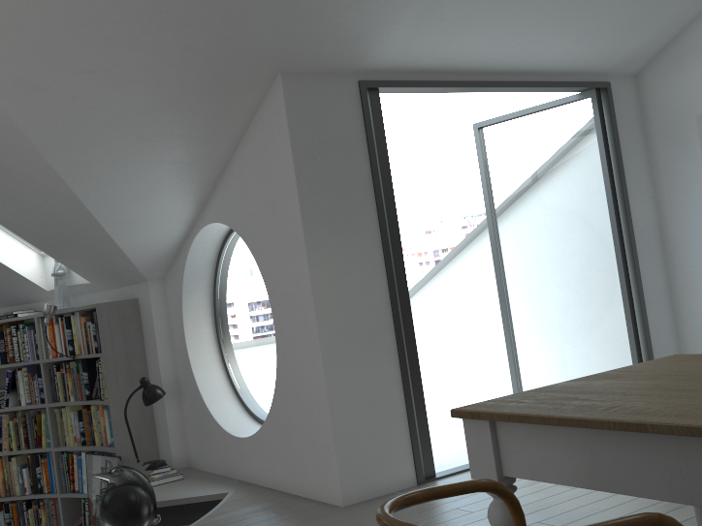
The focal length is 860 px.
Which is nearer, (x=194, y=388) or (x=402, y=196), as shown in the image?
(x=194, y=388)

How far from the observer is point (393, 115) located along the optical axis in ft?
68.8

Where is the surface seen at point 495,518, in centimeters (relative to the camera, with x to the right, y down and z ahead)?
(40, 72, 243)

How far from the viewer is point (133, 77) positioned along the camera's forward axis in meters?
4.41

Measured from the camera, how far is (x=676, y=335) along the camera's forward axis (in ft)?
21.0

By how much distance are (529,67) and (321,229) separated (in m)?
1.99

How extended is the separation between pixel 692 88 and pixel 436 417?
10.7ft

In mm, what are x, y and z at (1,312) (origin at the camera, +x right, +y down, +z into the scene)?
(-3207, 454, 7741)

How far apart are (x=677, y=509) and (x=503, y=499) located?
2.24m

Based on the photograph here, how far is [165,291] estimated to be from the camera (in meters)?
6.67

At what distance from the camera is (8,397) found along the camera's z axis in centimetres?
738

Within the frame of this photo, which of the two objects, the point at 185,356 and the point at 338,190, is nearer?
the point at 338,190

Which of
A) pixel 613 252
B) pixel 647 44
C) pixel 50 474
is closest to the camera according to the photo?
pixel 647 44

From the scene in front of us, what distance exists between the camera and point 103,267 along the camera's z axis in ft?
22.0

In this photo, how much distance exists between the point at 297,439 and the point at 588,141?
2346 cm

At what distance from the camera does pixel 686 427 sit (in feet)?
6.04

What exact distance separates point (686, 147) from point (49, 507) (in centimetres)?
586

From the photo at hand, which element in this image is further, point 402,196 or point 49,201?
point 402,196

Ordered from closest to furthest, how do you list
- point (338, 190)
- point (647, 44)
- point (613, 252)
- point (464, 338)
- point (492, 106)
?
1. point (338, 190)
2. point (647, 44)
3. point (464, 338)
4. point (492, 106)
5. point (613, 252)

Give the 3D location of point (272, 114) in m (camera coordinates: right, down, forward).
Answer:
(-0.45, -0.86, 4.94)

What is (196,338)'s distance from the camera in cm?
647

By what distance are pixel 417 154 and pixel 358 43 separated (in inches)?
638

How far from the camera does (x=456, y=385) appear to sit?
28.9 ft
